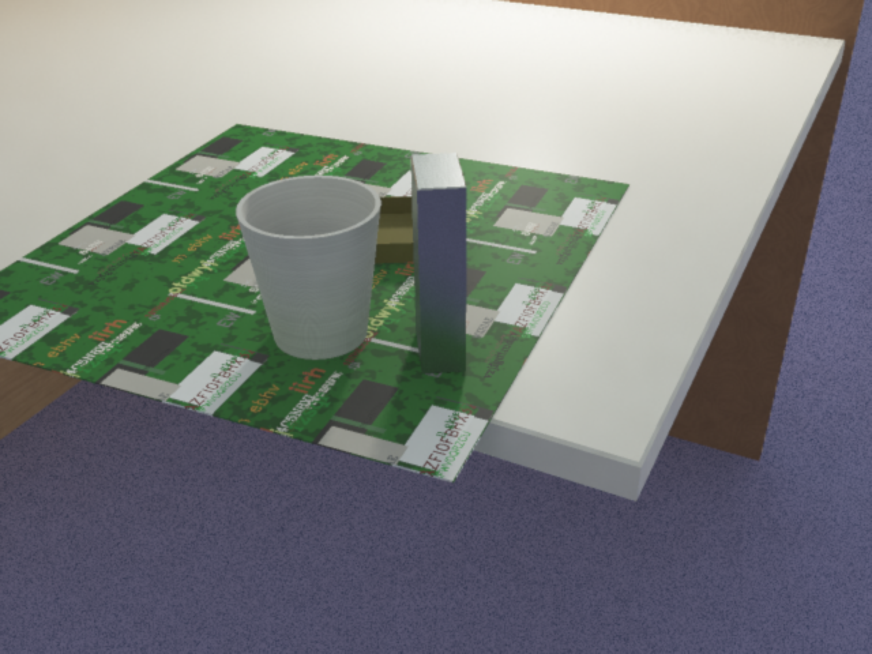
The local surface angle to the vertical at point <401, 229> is 90°.
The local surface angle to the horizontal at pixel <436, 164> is 0°.
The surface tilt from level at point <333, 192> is 82°.
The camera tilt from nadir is 57°.
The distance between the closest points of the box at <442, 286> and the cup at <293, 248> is 0.7 inches.
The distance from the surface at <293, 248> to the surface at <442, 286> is 3.5 inches.
